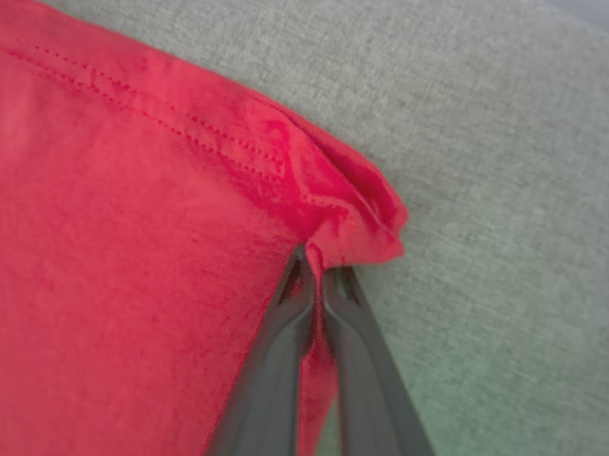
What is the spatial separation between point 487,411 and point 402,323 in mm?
34

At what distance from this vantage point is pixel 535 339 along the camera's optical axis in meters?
0.091

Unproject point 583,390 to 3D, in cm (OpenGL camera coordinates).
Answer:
(7.6, -4.4, -8.9)

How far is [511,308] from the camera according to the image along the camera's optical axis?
0.091 meters

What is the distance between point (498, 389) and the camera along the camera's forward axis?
0.091 metres

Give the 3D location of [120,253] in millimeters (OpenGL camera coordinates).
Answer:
(-54, -7, -102)

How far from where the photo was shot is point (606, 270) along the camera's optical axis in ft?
0.291

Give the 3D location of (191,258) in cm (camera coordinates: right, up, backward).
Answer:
(-3.3, -0.9, -10.1)

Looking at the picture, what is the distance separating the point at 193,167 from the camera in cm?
10.3

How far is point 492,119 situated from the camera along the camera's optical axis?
0.095 meters

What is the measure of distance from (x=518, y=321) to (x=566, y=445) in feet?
0.123

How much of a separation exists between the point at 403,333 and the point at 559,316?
1.70 inches

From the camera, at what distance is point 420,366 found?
0.091 m

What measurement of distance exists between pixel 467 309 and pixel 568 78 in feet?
0.237

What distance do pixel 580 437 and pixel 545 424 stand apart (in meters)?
0.011

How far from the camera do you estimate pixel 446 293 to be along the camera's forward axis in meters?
0.092

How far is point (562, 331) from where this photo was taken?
90 mm
